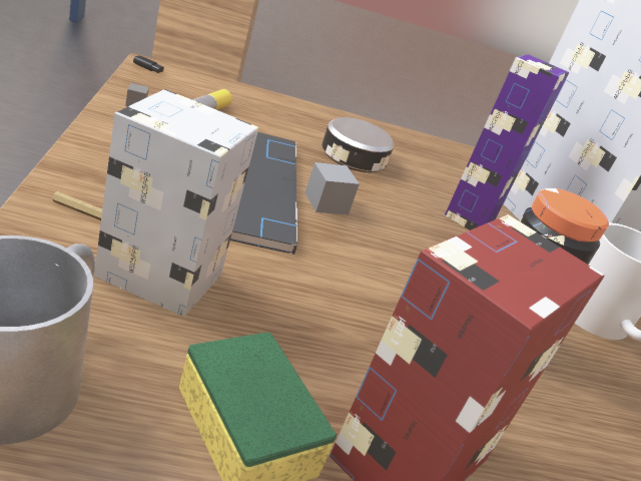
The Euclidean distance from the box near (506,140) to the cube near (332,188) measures 19.0 centimeters.
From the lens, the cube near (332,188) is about 65.1 centimeters away.
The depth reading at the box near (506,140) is 67.4 centimeters.
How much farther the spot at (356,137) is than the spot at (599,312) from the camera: 15.8 centimeters.
